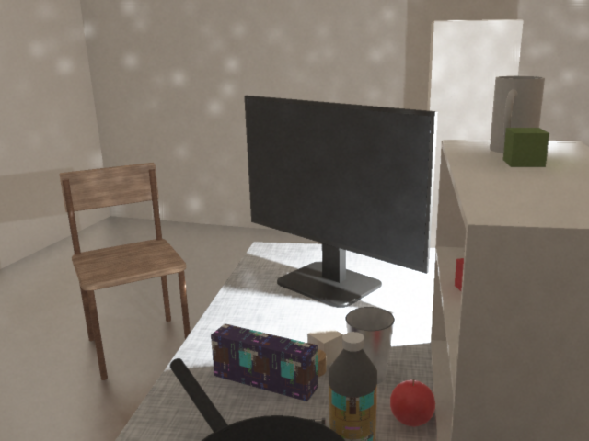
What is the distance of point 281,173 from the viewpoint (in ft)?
4.42

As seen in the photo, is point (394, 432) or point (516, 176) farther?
point (394, 432)

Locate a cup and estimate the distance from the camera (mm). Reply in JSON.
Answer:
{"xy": [374, 338], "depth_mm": 900}

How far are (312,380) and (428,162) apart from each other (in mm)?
466

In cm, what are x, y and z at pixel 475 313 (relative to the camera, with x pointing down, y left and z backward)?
(9.4, -18.1, -53.9)

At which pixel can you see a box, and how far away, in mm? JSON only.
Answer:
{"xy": [265, 361], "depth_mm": 921}

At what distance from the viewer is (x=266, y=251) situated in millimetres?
1557

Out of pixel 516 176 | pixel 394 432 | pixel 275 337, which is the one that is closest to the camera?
pixel 516 176

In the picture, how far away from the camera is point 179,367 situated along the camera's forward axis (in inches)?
35.09

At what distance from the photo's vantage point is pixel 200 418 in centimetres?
88.0

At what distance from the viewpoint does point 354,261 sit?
1466mm

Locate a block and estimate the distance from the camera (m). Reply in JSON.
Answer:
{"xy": [525, 147], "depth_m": 0.722}

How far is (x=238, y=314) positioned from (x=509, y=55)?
171.0 cm

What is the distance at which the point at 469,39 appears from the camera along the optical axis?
88.67 inches

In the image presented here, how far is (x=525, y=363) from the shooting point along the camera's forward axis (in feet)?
1.79

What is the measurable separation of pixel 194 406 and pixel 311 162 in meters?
0.60

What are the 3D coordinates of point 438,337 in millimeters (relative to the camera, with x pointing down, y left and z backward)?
(228, -280, -1049)

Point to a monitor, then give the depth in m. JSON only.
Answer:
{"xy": [342, 186], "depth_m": 1.220}

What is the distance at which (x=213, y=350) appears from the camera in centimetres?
97.0

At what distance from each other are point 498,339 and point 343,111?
2.373ft

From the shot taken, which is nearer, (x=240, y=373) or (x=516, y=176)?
(x=516, y=176)
